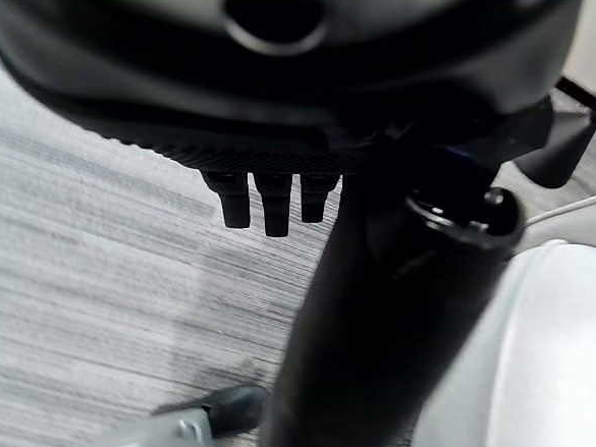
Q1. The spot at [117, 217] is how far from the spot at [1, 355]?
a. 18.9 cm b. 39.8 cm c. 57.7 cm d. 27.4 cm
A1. d

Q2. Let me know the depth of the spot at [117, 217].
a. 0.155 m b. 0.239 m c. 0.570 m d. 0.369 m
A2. c

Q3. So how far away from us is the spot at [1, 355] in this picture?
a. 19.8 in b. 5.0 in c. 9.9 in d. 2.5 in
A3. a

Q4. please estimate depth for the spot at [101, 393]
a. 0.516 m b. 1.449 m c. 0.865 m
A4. a

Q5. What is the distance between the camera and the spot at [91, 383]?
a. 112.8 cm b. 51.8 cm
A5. b

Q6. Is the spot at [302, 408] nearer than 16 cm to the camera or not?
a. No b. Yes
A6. b

